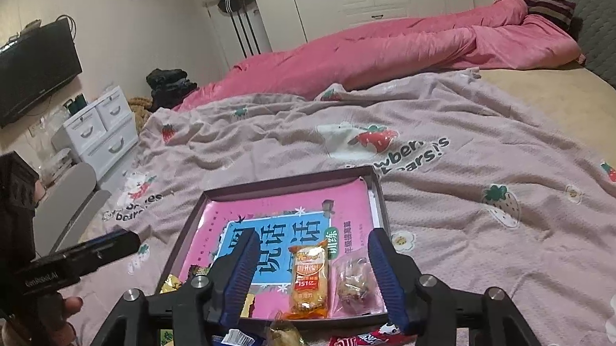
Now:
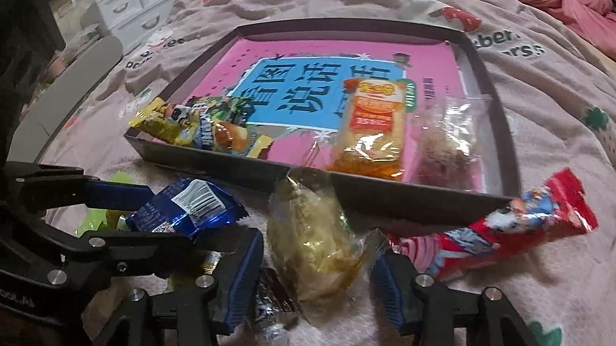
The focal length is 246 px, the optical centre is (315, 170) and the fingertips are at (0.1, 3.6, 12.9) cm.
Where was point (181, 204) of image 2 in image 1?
[231, 344]
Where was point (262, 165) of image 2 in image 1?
[253, 322]
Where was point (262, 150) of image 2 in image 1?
[250, 305]
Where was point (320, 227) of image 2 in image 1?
out of view
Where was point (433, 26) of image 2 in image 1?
[348, 168]
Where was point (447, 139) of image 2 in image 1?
[347, 288]
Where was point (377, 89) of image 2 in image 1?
[308, 256]
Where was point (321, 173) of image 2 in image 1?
[286, 322]
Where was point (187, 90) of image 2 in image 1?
[182, 257]
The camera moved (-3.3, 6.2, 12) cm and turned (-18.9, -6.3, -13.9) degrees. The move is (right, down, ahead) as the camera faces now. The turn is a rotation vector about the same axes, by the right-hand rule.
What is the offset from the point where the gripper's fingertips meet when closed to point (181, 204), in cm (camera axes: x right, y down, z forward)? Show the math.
Match in image 1: (231, 344)
Lens distortion: too large to triangulate
Depth by eye ≈ 11.7 cm
Right of the camera ≈ -7.2 cm
Down from the camera ≈ 1.9 cm
From the fingertips = (right, down, depth) − fingertips = (-7.2, 1.9, 11.7) − (0.1, 3.6, 12.9) = (-7.3, -1.7, -1.2) cm
Is that point where the fingertips would close? no
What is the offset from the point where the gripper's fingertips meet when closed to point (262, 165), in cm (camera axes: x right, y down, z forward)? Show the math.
Match in image 1: (253, 322)
Lens distortion: too large to triangulate
Depth by eye ≈ 12.9 cm
Right of the camera = (x − centre x) × depth / focal length = (262 − 315) × 12.9 / 246 = -2.8 cm
Down from the camera = (y − centre y) × depth / focal length = (165 − 170) × 12.9 / 246 = -0.3 cm
From the fingertips = (right, down, depth) − fingertips = (-2.8, -0.3, 12.9) − (0.1, 3.6, 12.9) = (-2.9, -3.9, 0.0) cm
Is that point where the fingertips would close? no
